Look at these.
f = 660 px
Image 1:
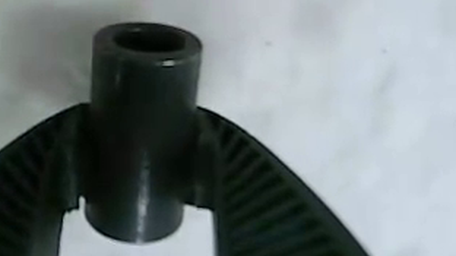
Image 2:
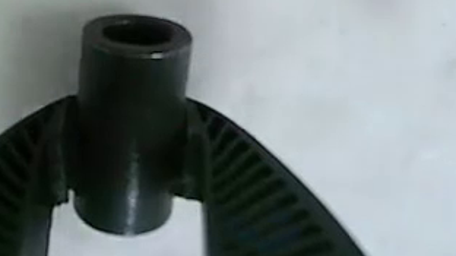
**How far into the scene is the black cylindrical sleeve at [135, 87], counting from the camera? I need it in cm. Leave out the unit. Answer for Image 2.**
10.9

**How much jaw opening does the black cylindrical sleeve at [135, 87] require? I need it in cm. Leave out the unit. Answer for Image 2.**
1.9

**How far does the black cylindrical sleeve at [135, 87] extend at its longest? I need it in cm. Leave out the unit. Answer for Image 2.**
3.9

